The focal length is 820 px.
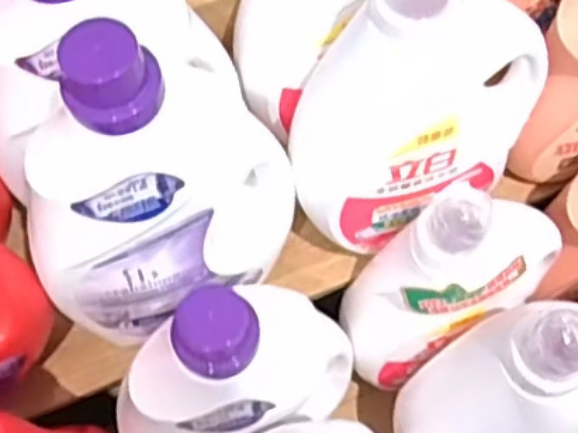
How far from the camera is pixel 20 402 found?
744 mm

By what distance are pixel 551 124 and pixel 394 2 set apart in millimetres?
269

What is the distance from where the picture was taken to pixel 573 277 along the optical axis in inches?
32.98

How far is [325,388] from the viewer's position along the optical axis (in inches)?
31.27

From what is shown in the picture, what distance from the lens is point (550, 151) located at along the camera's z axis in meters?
0.791

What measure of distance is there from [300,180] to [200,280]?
123 millimetres

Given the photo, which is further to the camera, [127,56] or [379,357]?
[379,357]

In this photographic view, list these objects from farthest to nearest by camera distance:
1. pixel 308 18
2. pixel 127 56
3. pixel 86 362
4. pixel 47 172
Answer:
pixel 86 362, pixel 308 18, pixel 47 172, pixel 127 56

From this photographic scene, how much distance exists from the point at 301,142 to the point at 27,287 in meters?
0.250

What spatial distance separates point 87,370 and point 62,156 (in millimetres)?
277

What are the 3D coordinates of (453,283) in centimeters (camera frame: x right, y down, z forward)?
(13.2, 5.4, 65.7)

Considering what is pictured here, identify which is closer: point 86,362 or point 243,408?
point 243,408

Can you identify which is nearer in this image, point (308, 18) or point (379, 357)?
point (308, 18)

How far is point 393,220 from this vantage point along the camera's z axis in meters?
0.730

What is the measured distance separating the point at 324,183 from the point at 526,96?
0.194 metres

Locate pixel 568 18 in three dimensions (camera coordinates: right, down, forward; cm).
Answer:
(23.0, -16.2, 66.8)

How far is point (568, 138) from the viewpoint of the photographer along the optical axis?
78.4 centimetres

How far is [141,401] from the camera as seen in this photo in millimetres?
619

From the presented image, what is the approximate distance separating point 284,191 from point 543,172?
0.278 metres

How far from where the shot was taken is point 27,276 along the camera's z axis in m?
0.664

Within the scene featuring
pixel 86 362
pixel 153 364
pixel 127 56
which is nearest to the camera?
pixel 127 56

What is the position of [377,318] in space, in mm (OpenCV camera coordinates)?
(80, 92, 743)
